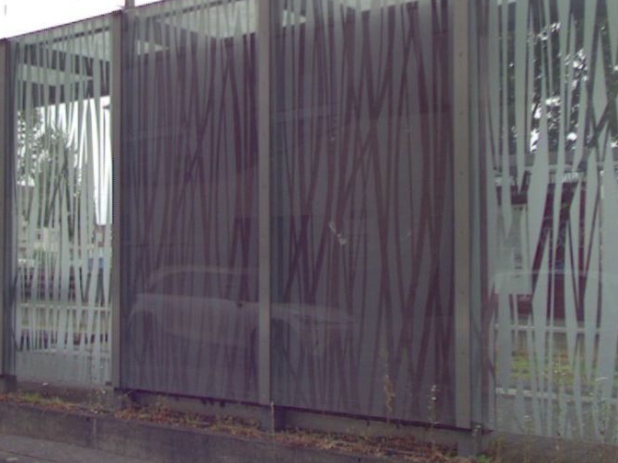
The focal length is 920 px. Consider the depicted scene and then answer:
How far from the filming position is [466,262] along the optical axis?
494 cm

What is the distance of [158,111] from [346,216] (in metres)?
1.56

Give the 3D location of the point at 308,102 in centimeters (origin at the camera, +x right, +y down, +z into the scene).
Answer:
(-1, -75, 560)

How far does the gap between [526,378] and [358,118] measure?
167 cm

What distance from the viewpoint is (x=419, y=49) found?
17.4ft

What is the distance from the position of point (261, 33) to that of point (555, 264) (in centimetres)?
218

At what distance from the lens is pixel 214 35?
6025 millimetres

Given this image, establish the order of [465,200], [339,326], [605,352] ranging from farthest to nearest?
[339,326] > [465,200] > [605,352]

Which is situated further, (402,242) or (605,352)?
(402,242)

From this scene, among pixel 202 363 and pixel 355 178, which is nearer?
pixel 355 178

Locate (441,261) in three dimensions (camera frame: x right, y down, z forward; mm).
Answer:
(691, 154, 5171)

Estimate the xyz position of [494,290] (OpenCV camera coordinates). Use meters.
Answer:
(0.91, 0.29, 4.93)

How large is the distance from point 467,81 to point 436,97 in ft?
0.80

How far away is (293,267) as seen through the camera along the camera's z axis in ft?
18.4

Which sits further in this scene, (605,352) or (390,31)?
(390,31)

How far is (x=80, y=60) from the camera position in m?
7.27

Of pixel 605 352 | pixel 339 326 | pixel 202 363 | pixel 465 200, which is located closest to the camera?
pixel 605 352

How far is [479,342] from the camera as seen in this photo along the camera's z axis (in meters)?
4.93

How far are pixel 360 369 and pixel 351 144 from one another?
125 cm

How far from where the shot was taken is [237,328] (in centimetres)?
581

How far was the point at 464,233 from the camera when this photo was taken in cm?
509

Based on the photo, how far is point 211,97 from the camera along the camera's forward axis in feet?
19.5

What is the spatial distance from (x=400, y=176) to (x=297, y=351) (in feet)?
3.84
